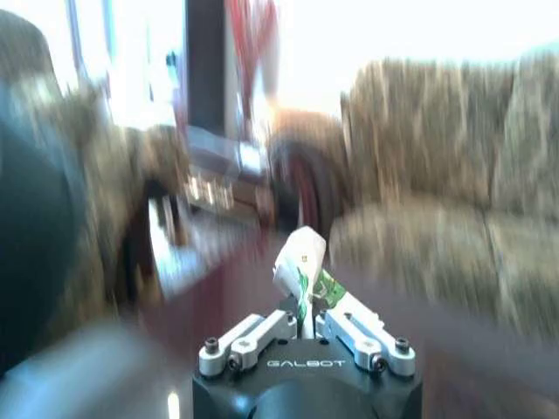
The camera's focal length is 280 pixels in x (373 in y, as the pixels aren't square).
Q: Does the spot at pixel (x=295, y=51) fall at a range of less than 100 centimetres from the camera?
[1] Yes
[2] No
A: [2]
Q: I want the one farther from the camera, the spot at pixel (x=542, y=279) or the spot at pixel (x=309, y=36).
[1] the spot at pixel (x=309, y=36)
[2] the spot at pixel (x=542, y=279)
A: [1]
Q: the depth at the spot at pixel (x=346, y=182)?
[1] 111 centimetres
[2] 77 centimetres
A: [1]
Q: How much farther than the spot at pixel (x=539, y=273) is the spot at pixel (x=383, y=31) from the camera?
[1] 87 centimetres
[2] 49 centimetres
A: [1]
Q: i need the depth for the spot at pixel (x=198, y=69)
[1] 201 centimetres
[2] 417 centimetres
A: [1]
